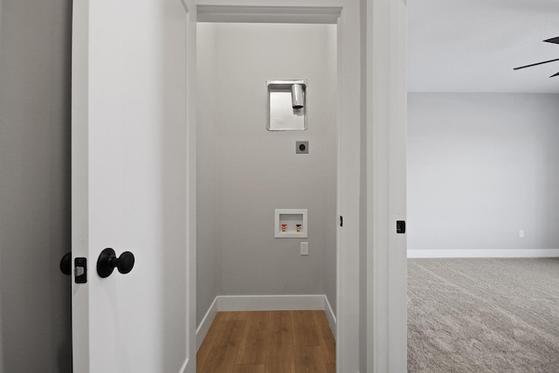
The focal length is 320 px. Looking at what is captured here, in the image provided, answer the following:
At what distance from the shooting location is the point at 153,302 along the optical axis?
1145 mm

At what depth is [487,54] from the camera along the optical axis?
4.00 meters

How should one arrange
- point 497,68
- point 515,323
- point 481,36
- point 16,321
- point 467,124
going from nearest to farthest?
point 16,321 → point 515,323 → point 481,36 → point 497,68 → point 467,124

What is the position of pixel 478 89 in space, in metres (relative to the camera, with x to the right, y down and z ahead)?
(3.33, -1.62, 5.34)

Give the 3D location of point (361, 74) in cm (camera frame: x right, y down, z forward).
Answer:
(42, -58, 166)

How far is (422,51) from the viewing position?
3.89 m

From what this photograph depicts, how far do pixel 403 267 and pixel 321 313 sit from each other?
163 centimetres

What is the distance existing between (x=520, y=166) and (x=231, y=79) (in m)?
5.31

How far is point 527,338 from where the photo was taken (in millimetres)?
2441

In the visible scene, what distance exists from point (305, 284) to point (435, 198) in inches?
142

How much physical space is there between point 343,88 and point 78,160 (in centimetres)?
135

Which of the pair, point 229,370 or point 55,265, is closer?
point 55,265

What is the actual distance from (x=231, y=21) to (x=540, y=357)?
2.94 m

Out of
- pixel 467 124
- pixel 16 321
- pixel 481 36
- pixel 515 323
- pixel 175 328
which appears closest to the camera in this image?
pixel 16 321

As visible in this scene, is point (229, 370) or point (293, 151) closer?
point (229, 370)

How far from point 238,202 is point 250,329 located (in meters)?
1.08

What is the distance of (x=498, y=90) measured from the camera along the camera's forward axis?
5379 millimetres

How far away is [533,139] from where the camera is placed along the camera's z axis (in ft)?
18.1

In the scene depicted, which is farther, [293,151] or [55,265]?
[293,151]

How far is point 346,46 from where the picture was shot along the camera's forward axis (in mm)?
1689

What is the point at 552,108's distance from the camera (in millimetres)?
5551

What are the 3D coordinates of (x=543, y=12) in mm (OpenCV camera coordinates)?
(2508, -1650, 3027)

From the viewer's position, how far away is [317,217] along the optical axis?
294cm
